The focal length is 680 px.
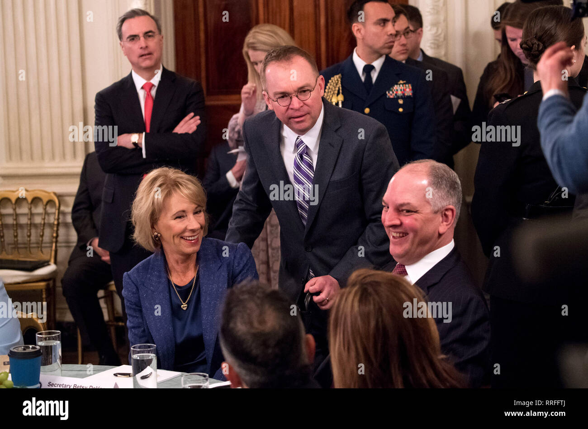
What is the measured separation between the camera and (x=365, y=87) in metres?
3.33

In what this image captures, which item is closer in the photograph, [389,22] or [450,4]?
[389,22]

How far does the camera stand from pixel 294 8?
432 centimetres

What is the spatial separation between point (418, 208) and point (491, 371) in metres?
0.69

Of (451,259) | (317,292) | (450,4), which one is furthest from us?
(450,4)

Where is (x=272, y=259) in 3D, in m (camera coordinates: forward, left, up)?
(3.62, 0.12, -0.24)

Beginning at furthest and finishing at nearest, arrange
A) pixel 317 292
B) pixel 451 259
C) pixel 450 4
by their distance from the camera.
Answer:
1. pixel 450 4
2. pixel 317 292
3. pixel 451 259

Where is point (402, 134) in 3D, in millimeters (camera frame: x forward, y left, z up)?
(3303, -532, 390)

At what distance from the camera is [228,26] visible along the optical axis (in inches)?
171

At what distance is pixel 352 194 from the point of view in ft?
8.16

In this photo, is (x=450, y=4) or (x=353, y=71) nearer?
(x=353, y=71)

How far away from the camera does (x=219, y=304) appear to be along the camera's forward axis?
230cm

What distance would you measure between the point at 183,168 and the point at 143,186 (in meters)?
1.04

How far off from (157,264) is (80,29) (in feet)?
8.33

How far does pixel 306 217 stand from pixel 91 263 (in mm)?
1915

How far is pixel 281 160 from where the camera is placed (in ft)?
8.31

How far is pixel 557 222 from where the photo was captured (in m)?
2.11

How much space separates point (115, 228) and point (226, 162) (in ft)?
2.30

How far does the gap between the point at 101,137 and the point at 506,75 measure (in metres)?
2.01

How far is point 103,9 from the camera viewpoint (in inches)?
169

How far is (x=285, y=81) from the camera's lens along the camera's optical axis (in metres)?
2.32

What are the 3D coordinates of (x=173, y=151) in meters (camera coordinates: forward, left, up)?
(3.30, 0.59, 0.31)

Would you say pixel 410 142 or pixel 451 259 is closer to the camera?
pixel 451 259
